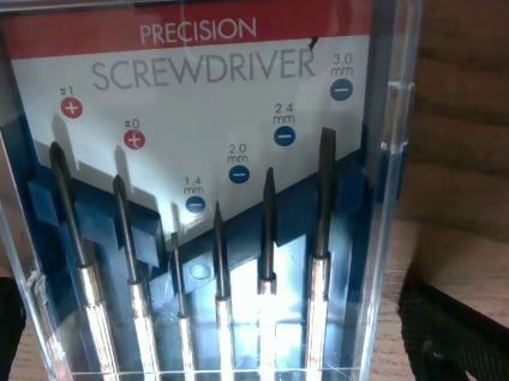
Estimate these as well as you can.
How far away from the fingertips is the bit case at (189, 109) in centimetres? Number only.
Answer:
4.9
